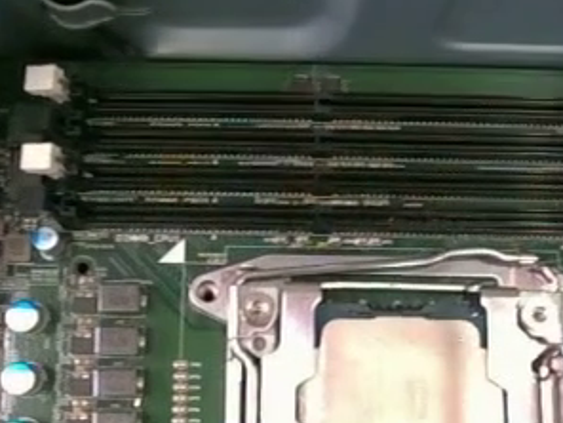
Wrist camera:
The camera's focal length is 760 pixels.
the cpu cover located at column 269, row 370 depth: 182 mm
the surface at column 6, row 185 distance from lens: 195 mm
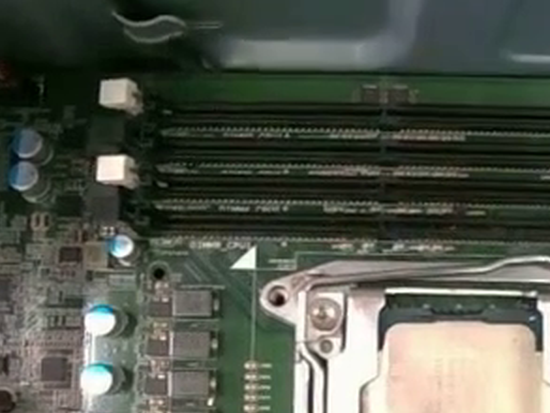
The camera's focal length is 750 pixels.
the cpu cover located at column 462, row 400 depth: 180 mm
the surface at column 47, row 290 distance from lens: 204 mm
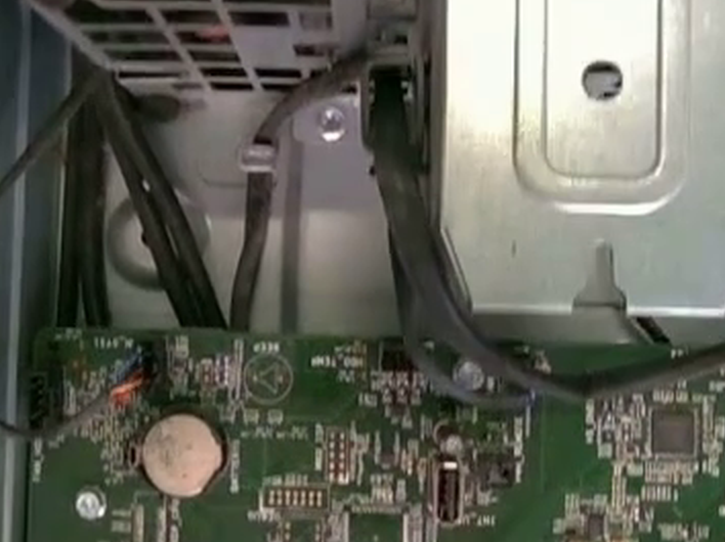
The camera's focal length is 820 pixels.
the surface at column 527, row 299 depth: 125 mm
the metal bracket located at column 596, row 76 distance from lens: 128 mm
